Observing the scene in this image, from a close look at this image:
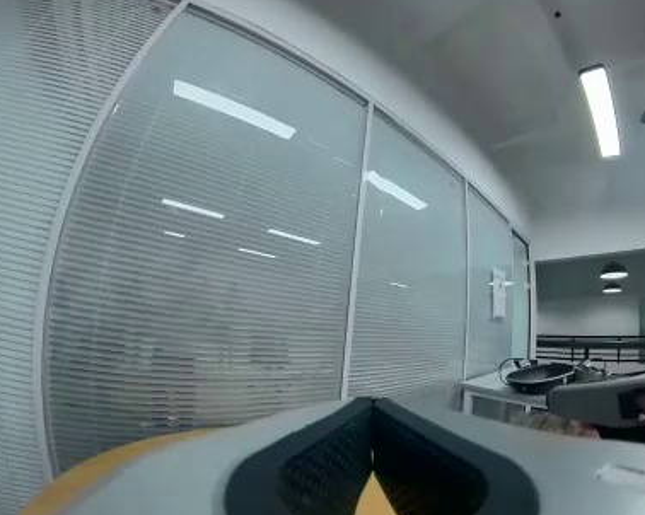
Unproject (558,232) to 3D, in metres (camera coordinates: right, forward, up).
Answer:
(3.412, 2.806, 0.425)

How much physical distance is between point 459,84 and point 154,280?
3.066 metres

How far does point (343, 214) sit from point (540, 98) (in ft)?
9.270

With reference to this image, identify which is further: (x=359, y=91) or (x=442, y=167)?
(x=442, y=167)

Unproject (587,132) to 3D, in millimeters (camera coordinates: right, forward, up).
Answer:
(3176, 2002, 1667)

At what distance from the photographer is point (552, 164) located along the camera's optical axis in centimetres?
267.6

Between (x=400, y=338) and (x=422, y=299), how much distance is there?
0.292 m

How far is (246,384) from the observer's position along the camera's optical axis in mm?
857

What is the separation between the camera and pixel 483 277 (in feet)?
6.227

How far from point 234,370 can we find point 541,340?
6.298 m

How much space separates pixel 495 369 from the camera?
1.883 m

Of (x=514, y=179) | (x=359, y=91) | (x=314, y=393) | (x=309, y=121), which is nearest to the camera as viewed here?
(x=314, y=393)

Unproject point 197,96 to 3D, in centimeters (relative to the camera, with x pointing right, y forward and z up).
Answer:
(-49.9, 89.2, 61.6)

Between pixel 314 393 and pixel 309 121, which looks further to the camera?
pixel 309 121

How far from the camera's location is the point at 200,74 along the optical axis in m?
0.903

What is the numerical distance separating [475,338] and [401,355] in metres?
0.888

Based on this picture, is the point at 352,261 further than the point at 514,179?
No

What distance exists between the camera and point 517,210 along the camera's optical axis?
108.46 inches

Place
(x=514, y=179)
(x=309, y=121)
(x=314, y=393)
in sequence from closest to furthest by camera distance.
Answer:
(x=314, y=393) < (x=309, y=121) < (x=514, y=179)

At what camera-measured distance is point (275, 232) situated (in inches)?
39.54

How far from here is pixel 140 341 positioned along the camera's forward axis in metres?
0.712

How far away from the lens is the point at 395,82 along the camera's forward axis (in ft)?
5.201

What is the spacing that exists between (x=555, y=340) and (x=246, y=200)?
21.133 feet
